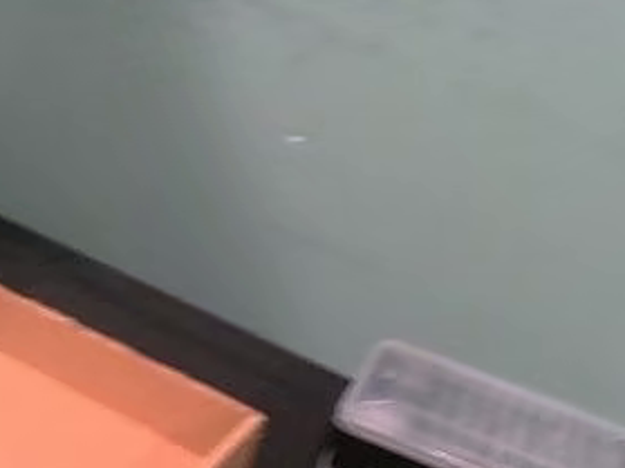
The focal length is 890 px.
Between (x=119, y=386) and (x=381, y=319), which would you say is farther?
(x=381, y=319)

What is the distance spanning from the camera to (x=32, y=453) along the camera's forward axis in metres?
0.413

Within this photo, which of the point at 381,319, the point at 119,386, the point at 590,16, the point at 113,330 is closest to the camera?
the point at 119,386

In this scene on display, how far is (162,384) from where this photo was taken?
444 mm

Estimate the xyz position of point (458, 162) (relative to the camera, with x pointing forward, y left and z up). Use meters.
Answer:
(0.770, -0.122, 0.059)

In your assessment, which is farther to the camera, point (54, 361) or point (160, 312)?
point (160, 312)

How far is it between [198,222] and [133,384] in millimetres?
457

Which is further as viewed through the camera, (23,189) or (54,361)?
(23,189)

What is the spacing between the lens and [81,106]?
0.917 meters

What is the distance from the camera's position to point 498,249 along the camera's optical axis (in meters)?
0.776

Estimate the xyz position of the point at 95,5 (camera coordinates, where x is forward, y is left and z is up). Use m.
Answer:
(0.876, 0.213, 0.221)

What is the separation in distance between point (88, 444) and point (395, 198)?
43.8 centimetres

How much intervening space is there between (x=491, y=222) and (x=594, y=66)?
149 mm

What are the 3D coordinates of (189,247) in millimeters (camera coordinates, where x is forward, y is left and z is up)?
(912, 128, -15)

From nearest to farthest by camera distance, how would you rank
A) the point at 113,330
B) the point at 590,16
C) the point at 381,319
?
the point at 113,330
the point at 590,16
the point at 381,319

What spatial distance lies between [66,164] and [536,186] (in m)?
0.493

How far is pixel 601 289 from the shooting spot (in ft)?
2.454

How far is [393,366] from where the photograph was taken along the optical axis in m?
0.483

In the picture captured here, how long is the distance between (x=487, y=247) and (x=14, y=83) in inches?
20.77

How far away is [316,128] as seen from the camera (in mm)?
815

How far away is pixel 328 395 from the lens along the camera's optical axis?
53.0 centimetres

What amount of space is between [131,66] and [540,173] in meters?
0.405

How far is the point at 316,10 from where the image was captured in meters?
0.784
